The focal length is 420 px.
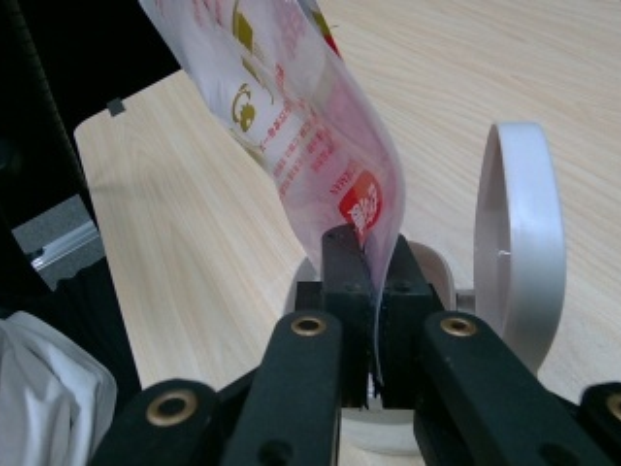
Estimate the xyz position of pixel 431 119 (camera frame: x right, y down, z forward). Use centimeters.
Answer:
(11.8, -11.0, 40.4)

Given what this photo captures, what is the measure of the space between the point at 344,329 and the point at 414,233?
0.258 m

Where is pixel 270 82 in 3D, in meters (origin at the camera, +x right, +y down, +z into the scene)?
(-0.013, -0.049, 0.137)

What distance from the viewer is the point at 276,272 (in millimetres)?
339

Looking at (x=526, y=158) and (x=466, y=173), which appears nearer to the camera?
(x=526, y=158)

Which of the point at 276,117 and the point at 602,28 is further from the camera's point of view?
the point at 602,28

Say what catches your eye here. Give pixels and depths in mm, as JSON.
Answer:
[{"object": "pouch", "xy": [301, 117], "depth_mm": 131}]

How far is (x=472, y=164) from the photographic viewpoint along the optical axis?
355 mm

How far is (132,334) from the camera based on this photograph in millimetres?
341

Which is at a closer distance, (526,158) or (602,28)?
(526,158)

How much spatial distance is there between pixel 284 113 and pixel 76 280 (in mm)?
473

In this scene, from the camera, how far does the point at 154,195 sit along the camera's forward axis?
0.450 metres

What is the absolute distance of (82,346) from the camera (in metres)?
0.440

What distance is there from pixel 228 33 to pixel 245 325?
0.735 ft

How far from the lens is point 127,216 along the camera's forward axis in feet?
1.441

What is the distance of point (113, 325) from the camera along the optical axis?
45.1 cm

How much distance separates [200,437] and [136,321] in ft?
1.073

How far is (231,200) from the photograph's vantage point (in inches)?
16.13
